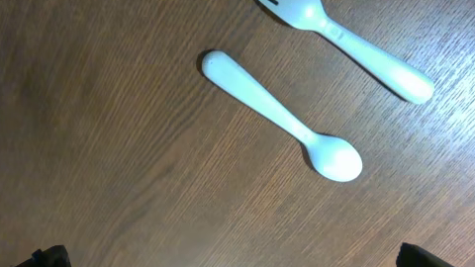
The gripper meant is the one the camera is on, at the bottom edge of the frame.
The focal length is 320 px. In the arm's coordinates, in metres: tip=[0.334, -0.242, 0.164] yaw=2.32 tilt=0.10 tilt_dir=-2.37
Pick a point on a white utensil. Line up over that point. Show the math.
White utensil: at (334, 157)
Spot straight below the gripper: (227, 119)
Gap right in the picture ~ 0.086 m
Gap up in the picture ~ -0.029 m
Picture right, in the arm's axes = (cos(yaw), sin(yaw)) = (cos(2.32), sin(2.32)) = (-0.681, 0.732)
Picture up, in the arm's axes = (-sin(yaw), cos(yaw)) = (-0.732, -0.681)
Move = gap right * picture right + gap up * picture up = 0.086 * (-0.681, 0.732) + (-0.029) * (-0.732, -0.681) = (-0.037, 0.083) m
Target = tip + move = (0.334, -0.242) + (-0.037, 0.083) = (0.297, -0.159) m
Length of the move = sqrt((-0.037)**2 + 0.083**2) = 0.091 m
Lined up to begin with (within 0.02 m)? 0.091 >= 0.02, so no
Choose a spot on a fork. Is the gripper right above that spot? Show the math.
Fork: at (293, 2)
Spot straight below the gripper: (227, 119)
Gap right in the picture ~ 0.044 m
Gap up in the picture ~ 0.085 m
Picture right, in the arm's axes = (cos(yaw), sin(yaw)) = (cos(2.32), sin(2.32)) = (-0.681, 0.732)
Picture up, in the arm's axes = (-sin(yaw), cos(yaw)) = (-0.732, -0.681)
Move = gap right * picture right + gap up * picture up = 0.044 * (-0.681, 0.732) + 0.085 * (-0.732, -0.681) = (-0.092, -0.026) m
Target = tip + move = (0.334, -0.242) + (-0.092, -0.026) = (0.242, -0.268) m
Length of the move = sqrt((-0.092)**2 + (-0.026)**2) = 0.096 m
Lined up (within 0.02 m)? 0.096 >= 0.02, so no
